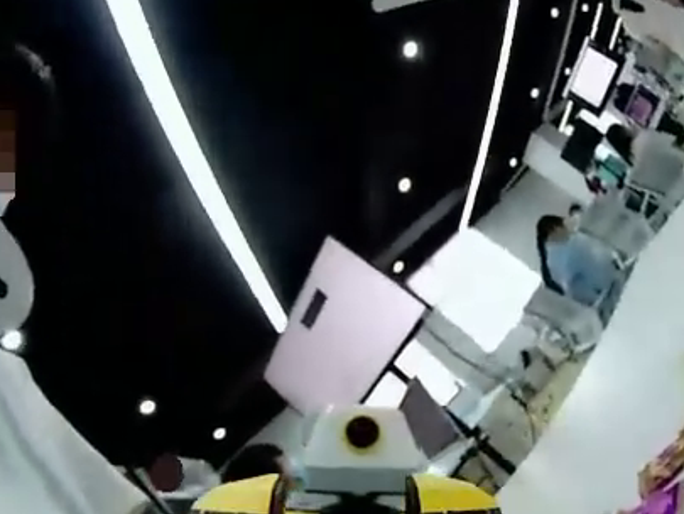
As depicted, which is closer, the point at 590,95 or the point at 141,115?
the point at 141,115

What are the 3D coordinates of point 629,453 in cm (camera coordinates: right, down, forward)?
(35.2, 22.1, 27.8)

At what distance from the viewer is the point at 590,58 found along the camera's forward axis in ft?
6.41

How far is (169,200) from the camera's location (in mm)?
2208

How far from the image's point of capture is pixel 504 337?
180.30 inches

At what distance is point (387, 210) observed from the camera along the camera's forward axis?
157.70 inches

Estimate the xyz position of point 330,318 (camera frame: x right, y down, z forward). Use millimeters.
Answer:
(-35, 180, 1033)

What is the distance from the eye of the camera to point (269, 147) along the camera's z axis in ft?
8.23

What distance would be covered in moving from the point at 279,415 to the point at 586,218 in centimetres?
426.0

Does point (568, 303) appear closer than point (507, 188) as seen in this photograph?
Yes

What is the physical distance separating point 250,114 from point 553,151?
5.02 m

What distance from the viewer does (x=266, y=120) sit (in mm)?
2348

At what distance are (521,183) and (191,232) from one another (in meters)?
5.53

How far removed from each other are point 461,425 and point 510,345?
4.08 m

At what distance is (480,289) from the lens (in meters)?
5.08

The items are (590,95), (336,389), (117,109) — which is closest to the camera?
(336,389)

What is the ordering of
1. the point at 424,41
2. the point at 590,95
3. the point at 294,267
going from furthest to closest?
the point at 294,267, the point at 424,41, the point at 590,95

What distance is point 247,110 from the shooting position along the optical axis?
219.7cm

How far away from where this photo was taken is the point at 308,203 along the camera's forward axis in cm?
313.1

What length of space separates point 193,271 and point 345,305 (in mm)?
2056

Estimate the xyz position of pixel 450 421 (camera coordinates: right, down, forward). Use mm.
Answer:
(282, 419, 823)

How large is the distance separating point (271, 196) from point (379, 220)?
5.077 ft

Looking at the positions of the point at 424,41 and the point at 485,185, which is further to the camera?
the point at 485,185
